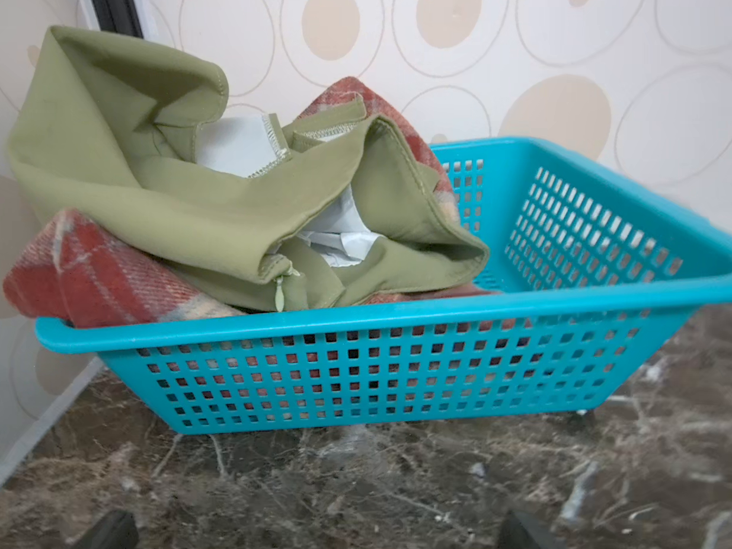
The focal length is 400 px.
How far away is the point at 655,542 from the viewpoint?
200mm

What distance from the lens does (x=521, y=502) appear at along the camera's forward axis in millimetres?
215

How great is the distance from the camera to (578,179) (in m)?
0.32

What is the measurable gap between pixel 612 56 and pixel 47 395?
1.948 feet

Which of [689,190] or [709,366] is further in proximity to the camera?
[689,190]

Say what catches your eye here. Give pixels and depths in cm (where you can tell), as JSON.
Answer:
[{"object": "olive-green skirt", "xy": [182, 197]}, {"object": "red plaid skirt", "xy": [95, 283], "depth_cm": 16.2}, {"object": "teal basket", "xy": [398, 369], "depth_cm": 21.6}]

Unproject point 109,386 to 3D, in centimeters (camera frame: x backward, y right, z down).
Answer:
(-28.5, -20.2, 8.3)

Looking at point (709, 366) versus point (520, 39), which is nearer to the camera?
point (709, 366)

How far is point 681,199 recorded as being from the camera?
1.543ft

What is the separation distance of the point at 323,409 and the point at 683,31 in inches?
17.39

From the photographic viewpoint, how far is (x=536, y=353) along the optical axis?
0.21m

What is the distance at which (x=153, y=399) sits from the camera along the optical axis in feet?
0.69

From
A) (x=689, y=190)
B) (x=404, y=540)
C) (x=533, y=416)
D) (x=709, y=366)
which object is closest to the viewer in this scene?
(x=404, y=540)

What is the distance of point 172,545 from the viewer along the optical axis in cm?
19.0

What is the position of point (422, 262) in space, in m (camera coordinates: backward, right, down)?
(-0.262, 0.034, -0.006)

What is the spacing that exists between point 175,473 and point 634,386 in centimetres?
30.2

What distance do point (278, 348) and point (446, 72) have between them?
347mm

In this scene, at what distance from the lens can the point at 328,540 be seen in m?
0.20
